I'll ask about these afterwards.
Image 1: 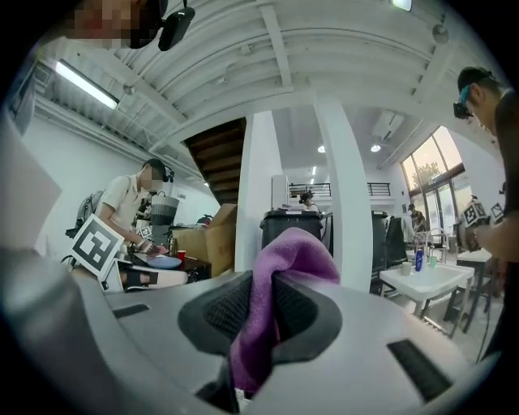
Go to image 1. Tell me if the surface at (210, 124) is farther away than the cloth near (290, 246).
Yes
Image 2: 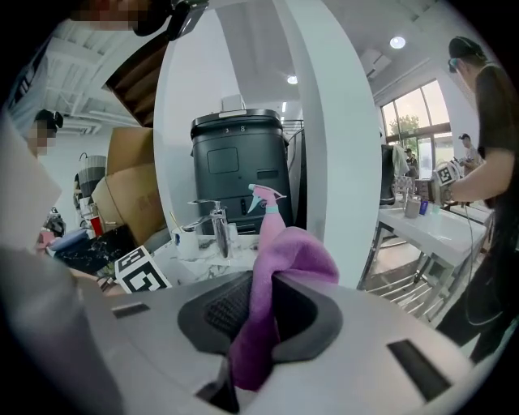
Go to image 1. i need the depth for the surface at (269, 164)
About 7.0 ft
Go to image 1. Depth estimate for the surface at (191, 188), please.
About 11.6 ft
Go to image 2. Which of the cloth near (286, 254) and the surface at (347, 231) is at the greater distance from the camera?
The surface at (347, 231)
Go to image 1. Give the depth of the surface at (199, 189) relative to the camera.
About 12.5 ft
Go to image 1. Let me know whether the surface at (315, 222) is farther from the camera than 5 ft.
No
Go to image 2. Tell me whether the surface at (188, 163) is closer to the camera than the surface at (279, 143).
No
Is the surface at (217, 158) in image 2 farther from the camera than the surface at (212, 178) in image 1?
No
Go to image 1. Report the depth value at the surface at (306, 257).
About 0.3 ft
